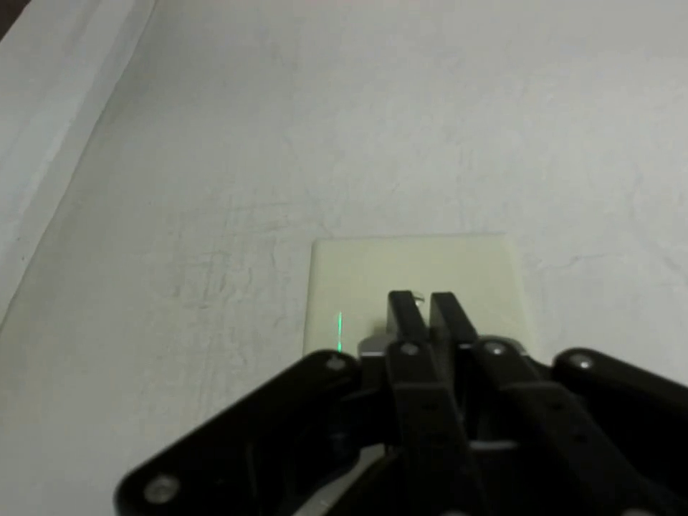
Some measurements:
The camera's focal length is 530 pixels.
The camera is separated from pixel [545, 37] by 28.2 cm.
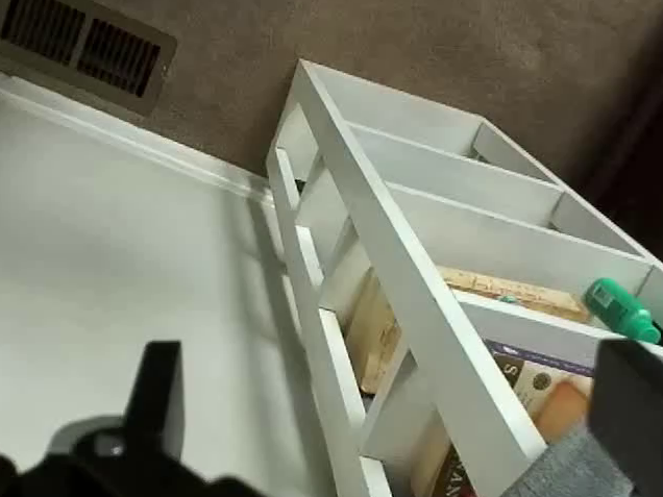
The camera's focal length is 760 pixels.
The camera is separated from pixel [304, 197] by 99.0 cm.
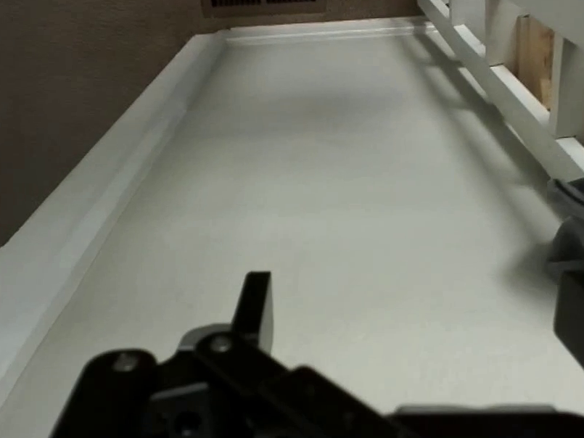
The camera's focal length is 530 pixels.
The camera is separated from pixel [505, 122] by 68.1 cm.
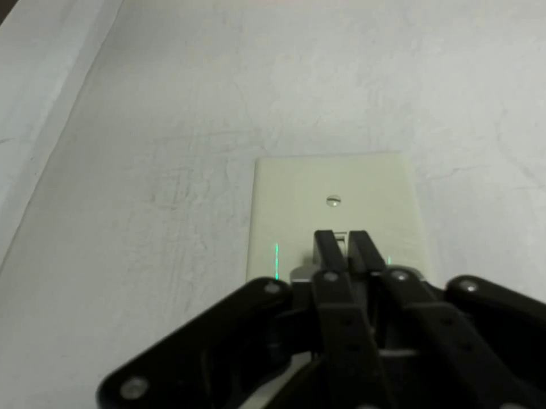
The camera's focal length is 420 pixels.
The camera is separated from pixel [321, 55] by 26.8 cm.
